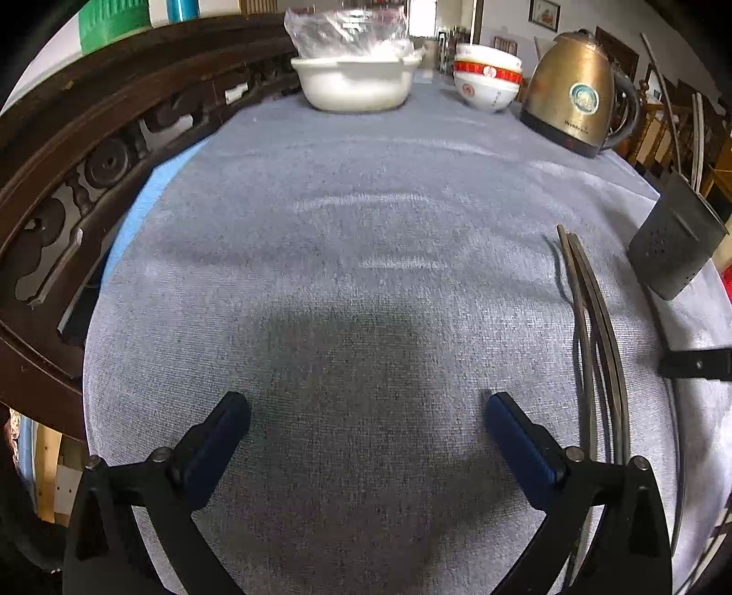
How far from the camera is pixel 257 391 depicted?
0.11 metres

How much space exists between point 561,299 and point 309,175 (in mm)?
202

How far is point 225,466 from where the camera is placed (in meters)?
0.08

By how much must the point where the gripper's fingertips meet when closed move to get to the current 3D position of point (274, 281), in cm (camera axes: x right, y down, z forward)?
(-4.8, -5.2, 1.4)

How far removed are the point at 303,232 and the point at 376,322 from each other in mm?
78

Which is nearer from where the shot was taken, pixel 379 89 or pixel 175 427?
pixel 175 427

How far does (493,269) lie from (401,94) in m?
0.31

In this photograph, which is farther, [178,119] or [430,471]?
[178,119]

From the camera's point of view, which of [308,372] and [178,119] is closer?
[308,372]

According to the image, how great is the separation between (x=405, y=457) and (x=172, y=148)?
1.386 ft

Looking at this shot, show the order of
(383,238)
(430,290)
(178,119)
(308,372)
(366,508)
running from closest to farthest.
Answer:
(366,508), (308,372), (430,290), (383,238), (178,119)

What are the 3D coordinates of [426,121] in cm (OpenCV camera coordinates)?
(7.6, -23.9, 28.6)

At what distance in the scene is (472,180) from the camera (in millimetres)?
205

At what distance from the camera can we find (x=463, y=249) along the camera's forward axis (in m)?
0.16

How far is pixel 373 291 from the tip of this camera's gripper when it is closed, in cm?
4.7

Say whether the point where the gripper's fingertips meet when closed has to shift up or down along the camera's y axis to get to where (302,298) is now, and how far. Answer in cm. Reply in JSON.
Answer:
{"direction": "up", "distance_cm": 4.2}

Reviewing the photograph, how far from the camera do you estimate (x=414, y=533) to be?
8.1 cm

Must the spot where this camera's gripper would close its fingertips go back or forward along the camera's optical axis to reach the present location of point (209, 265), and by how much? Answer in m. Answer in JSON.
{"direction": "forward", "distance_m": 0.021}

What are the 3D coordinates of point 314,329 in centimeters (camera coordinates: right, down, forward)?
(-2.3, 0.8, 12.9)

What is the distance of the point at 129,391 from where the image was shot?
0.11 meters

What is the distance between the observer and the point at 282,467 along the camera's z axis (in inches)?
3.75

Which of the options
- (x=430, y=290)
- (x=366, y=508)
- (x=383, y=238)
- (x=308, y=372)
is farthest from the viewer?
(x=383, y=238)

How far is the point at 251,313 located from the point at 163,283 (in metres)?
0.07

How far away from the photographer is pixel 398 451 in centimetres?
10.0

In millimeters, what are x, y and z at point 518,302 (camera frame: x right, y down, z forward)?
(83, -6, 137)

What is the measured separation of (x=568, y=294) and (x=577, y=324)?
0.02 meters

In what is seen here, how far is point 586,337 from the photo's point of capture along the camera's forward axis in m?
0.12
